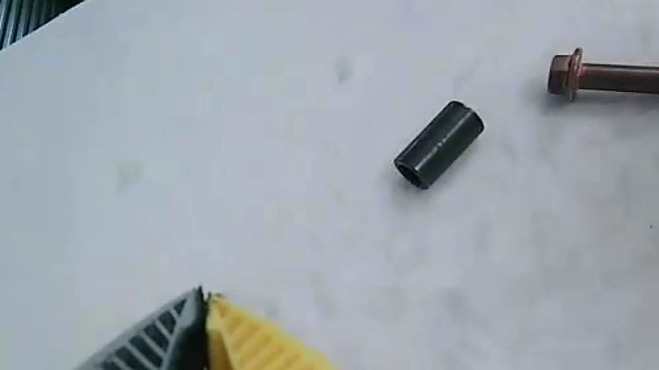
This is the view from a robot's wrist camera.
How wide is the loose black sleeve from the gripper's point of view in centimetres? 1.8
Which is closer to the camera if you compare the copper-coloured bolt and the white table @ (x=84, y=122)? copper-coloured bolt
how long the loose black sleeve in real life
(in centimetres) 3.9
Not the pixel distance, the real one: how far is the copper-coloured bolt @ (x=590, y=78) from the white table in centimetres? 32.8
